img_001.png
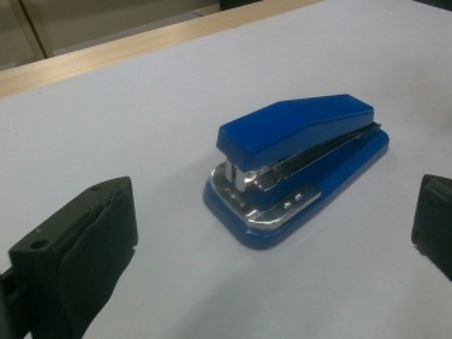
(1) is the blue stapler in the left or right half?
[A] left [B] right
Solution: [B]
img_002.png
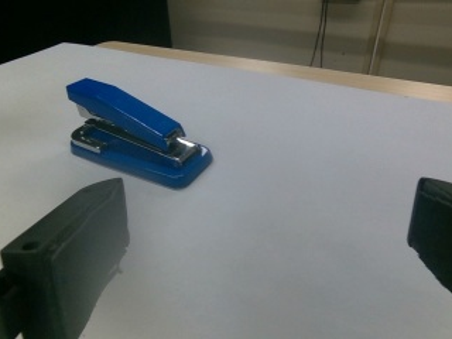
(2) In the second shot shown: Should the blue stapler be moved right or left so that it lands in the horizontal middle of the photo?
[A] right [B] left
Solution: [A]
